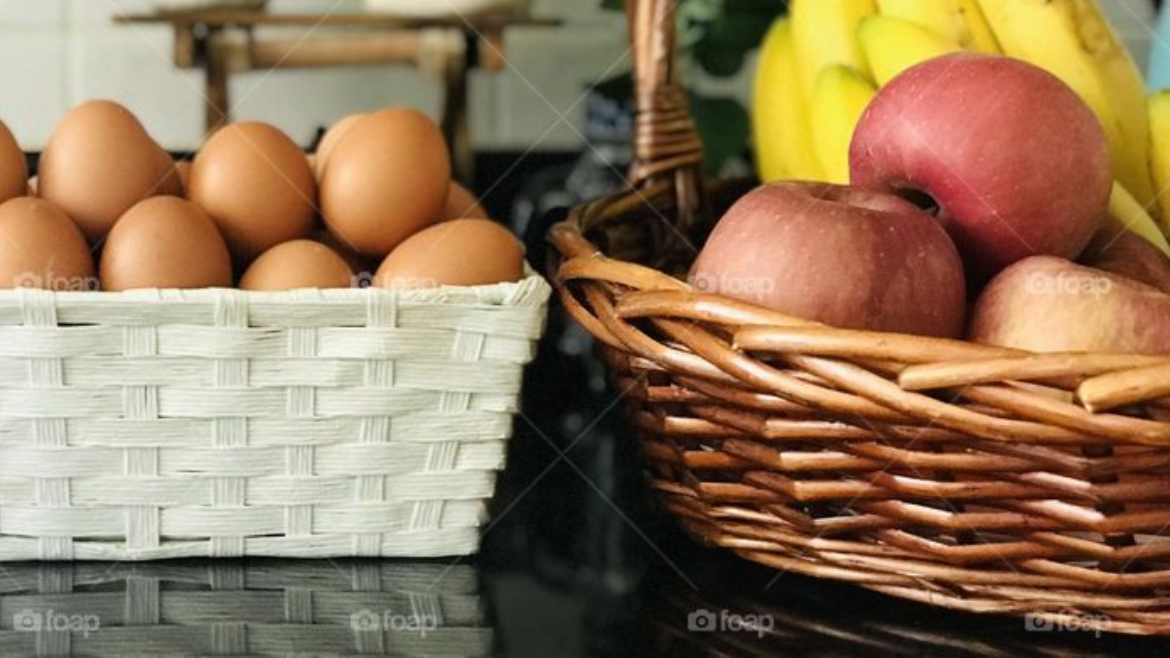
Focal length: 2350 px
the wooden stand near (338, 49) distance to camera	100.8 cm
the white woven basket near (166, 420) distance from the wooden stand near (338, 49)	31.0 cm
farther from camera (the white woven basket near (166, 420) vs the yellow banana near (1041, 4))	the yellow banana
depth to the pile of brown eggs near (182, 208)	75.0 cm
